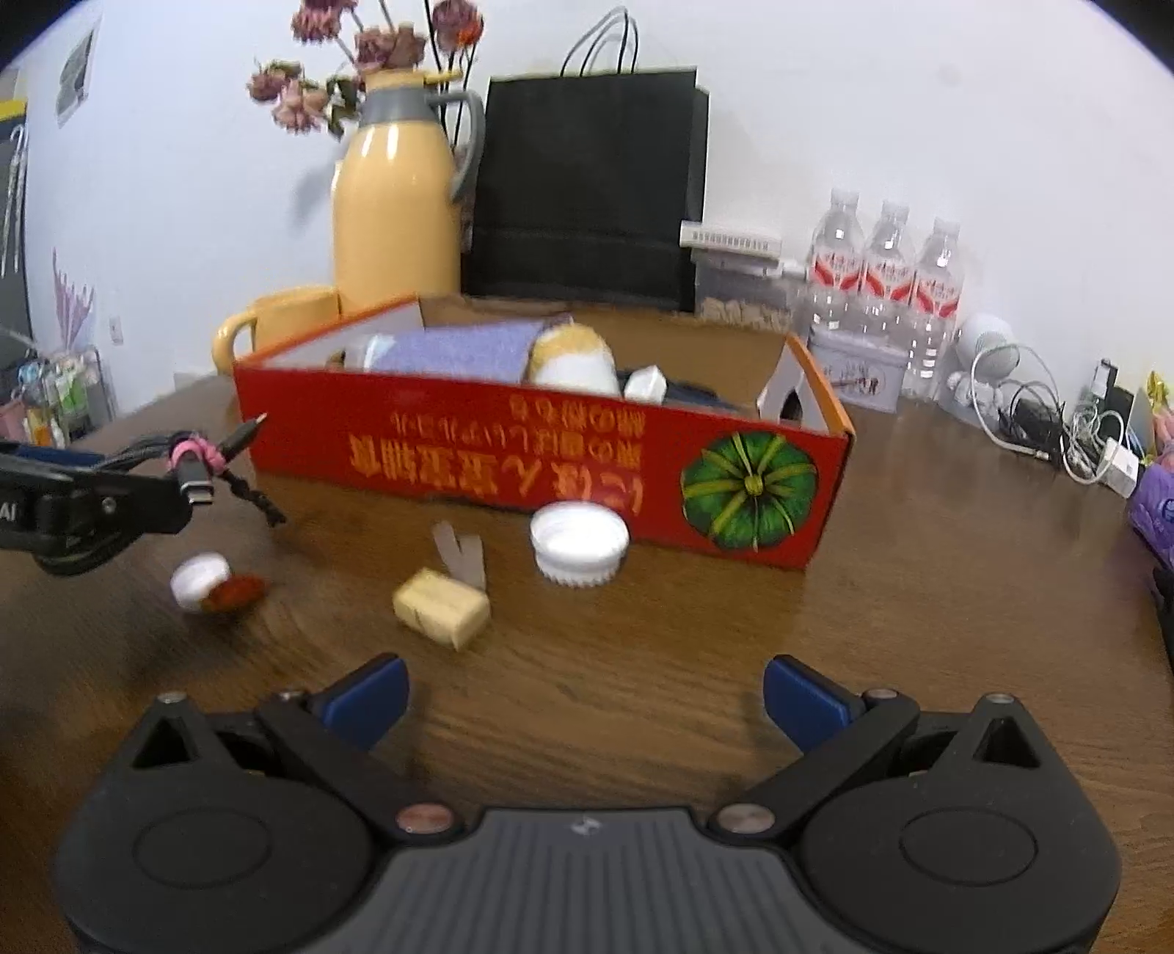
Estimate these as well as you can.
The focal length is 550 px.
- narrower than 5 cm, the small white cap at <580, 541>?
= Yes.
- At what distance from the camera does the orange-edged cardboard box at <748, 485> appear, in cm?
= 22.4
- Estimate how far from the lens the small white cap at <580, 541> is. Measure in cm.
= 22.4
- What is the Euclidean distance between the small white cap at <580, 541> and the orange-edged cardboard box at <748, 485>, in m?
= 0.075
